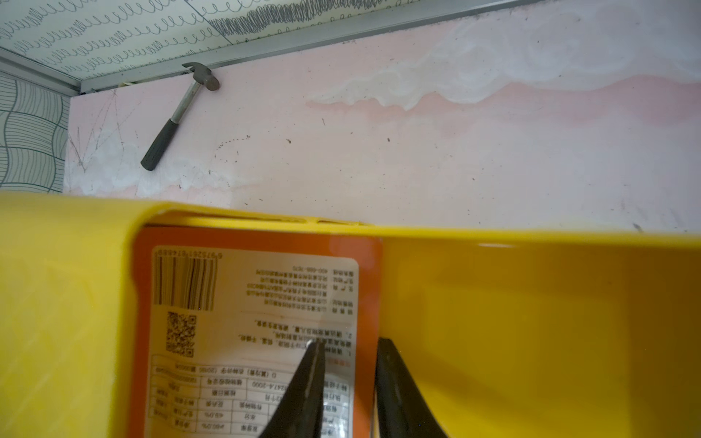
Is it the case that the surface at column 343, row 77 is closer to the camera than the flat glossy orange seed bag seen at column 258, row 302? nope
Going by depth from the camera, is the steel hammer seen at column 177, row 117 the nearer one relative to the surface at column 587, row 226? nope
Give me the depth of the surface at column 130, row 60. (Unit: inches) 16.1
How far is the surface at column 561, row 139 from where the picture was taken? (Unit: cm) 21.1
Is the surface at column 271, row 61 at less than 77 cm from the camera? yep
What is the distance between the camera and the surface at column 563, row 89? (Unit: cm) 21.3
